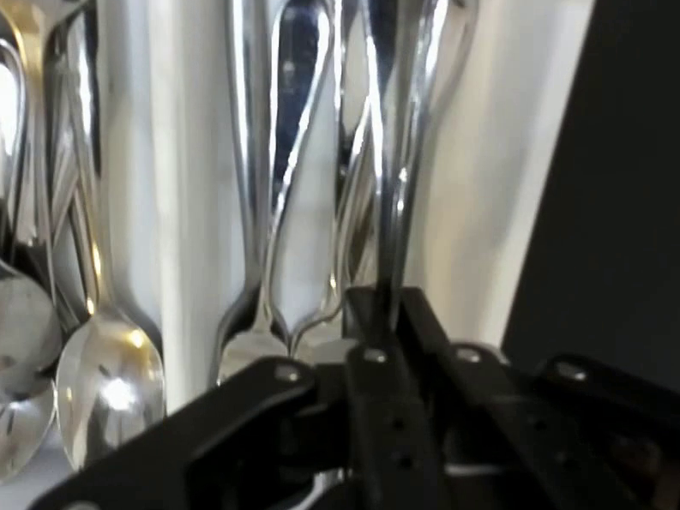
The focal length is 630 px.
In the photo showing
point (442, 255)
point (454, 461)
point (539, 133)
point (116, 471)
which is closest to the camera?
point (116, 471)

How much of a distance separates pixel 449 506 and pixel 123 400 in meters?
0.161

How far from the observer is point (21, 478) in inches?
8.84

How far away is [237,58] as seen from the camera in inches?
7.19

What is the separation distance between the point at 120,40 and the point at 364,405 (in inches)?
5.29

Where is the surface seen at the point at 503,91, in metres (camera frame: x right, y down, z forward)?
(0.045, -0.045, 0.181)

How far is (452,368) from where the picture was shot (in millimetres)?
126

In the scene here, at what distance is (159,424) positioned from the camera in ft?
0.335

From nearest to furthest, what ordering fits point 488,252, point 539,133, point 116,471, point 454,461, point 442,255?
point 116,471
point 454,461
point 539,133
point 488,252
point 442,255

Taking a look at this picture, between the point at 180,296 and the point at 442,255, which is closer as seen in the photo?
the point at 180,296

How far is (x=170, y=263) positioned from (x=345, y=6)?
0.291ft

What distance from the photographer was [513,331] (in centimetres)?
24.9

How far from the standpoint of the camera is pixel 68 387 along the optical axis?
213mm

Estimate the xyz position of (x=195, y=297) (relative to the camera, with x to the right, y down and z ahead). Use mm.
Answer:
(-44, 13, 187)

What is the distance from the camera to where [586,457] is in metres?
0.094

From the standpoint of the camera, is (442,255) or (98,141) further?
(442,255)

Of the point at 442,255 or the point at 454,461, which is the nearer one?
the point at 454,461

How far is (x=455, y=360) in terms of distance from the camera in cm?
12.9

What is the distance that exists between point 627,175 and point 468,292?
72 millimetres

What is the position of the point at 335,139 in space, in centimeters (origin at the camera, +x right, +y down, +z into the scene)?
(-0.2, -3.6, 20.0)

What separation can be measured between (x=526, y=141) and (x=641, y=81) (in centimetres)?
6.4

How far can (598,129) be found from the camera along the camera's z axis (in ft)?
0.709
